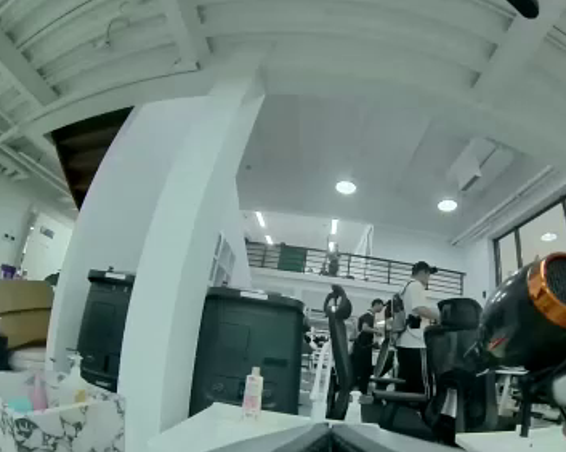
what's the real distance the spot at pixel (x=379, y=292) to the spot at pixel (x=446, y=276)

229.7 cm

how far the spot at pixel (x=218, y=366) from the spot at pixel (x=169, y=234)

64.0 cm

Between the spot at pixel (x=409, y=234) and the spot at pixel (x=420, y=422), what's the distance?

694.9 cm

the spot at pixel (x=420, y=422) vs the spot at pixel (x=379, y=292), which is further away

the spot at pixel (x=379, y=292)

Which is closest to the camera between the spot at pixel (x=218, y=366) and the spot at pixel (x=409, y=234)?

the spot at pixel (x=218, y=366)

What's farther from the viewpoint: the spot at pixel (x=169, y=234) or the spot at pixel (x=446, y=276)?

the spot at pixel (x=446, y=276)

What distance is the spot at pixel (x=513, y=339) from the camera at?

12.5 cm

